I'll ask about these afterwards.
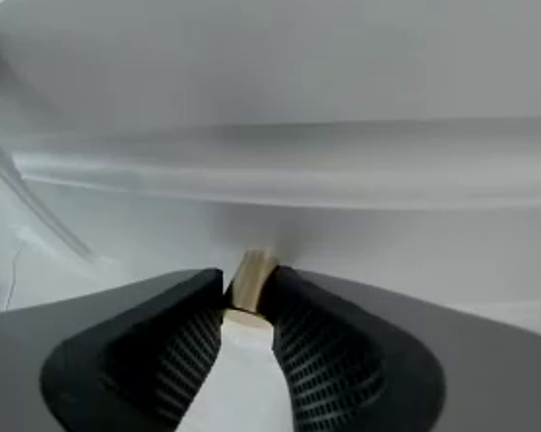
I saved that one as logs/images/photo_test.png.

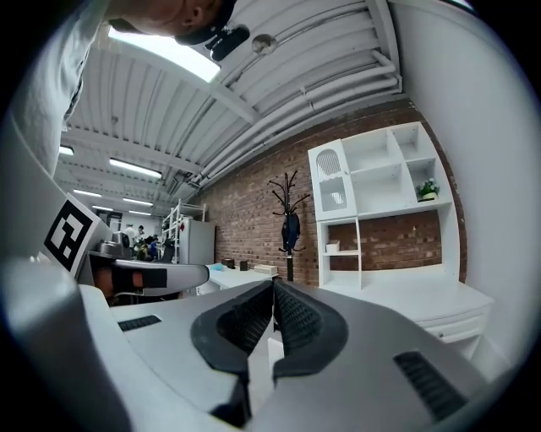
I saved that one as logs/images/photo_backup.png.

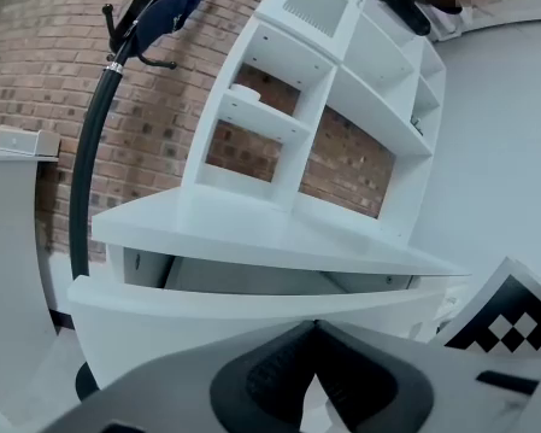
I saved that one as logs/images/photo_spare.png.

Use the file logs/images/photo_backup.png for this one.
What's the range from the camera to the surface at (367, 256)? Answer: roughly 949mm
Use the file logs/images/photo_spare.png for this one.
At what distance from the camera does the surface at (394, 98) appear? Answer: roughly 693mm
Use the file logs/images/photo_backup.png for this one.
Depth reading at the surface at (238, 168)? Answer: roughly 2332mm
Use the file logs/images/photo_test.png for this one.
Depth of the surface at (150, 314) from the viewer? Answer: roughly 79mm
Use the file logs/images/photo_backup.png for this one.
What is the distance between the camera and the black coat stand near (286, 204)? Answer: roughly 1142mm
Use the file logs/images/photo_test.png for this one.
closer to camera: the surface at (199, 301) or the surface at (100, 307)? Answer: the surface at (100, 307)
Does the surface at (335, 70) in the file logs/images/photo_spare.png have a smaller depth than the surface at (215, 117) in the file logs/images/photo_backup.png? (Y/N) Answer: Y
